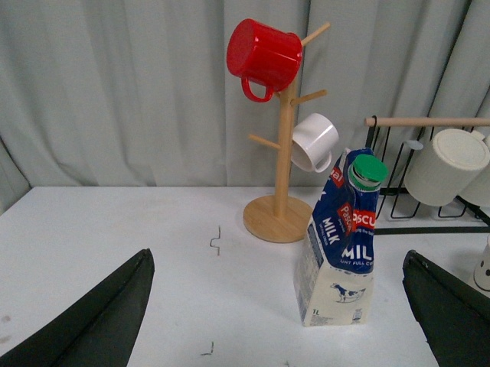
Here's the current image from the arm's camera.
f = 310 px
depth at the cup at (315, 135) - 46.5 centimetres
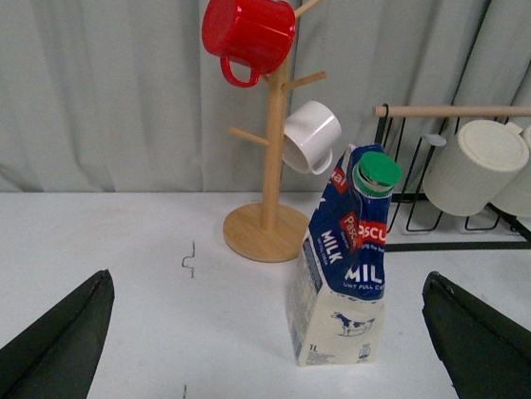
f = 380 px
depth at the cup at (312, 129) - 46.6 centimetres
